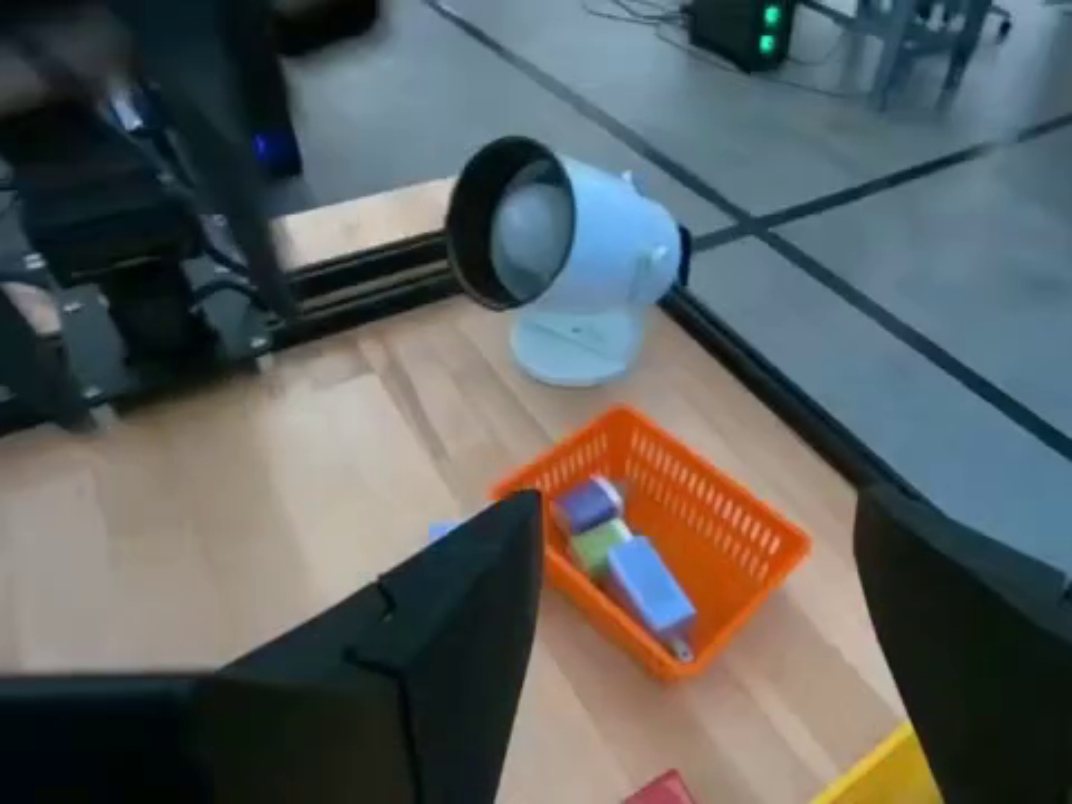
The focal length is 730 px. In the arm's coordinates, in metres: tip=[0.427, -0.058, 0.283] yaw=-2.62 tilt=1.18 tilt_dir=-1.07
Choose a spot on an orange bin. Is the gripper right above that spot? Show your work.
Orange bin: pixel (729, 546)
Going straight down, the gripper lands: below the picture
Gap right in the picture ≈ 0.060 m
Gap up in the picture ≈ 0.199 m
Picture right, in the arm's axes = (cos(yaw), sin(yaw)) = (cos(-2.62), sin(-2.62)) = (-0.867, -0.498)
Picture up, in the arm's axes = (-sin(yaw), cos(yaw)) = (0.498, -0.867)
Move = gap right × picture right + gap up × picture up = 0.060 × (-0.867, -0.498) + 0.199 × (0.498, -0.867) = (0.047, -0.202) m
New position = tip + move = (0.427, -0.058) + (0.047, -0.202) = (0.474, -0.260) m
Distance to move = √(0.047² + (-0.202)²) = 0.207 m
Lined up (within 0.02 m)? 0.207 ≥ 0.02, so no
